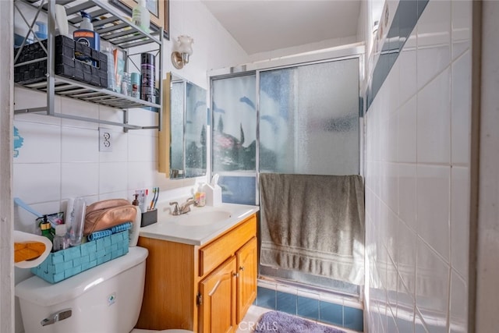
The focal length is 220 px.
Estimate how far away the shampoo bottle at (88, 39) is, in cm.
82.7
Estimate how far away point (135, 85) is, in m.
1.05
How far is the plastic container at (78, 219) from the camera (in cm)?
87.7
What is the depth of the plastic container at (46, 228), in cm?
83.2
